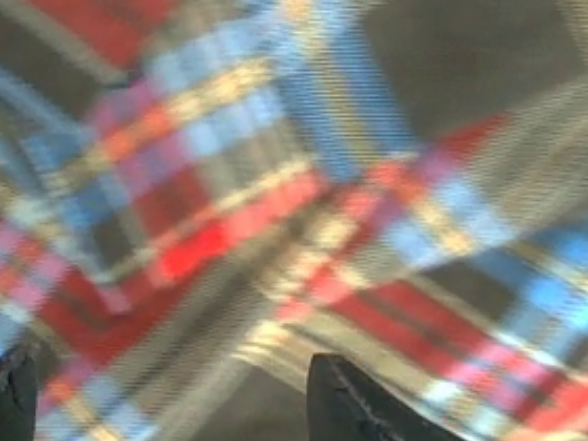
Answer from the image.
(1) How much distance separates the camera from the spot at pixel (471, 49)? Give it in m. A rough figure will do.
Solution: 0.18
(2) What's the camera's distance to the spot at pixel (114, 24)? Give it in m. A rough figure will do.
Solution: 0.16
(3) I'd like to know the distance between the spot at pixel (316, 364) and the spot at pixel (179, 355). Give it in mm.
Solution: 66
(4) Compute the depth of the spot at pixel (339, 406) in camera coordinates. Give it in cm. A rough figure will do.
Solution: 11
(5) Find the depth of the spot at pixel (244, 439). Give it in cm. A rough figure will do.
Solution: 22
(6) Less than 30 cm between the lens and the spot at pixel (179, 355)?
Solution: yes
